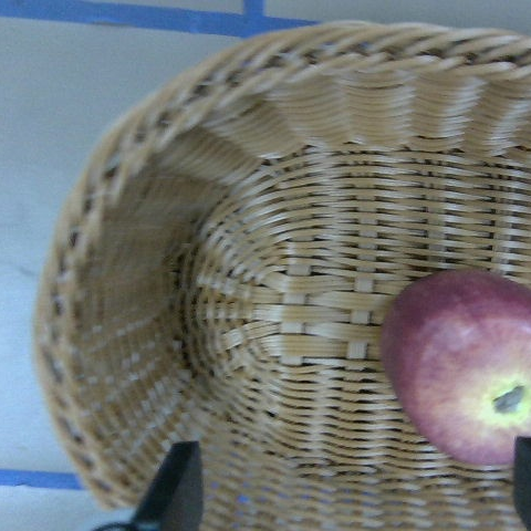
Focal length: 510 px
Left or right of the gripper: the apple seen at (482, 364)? Going by the photo, right.
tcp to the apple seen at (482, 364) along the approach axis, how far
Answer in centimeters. Estimated 2.5 cm.
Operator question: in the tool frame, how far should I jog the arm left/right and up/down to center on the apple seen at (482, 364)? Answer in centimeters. Go 4.7 cm right and 2.1 cm up.
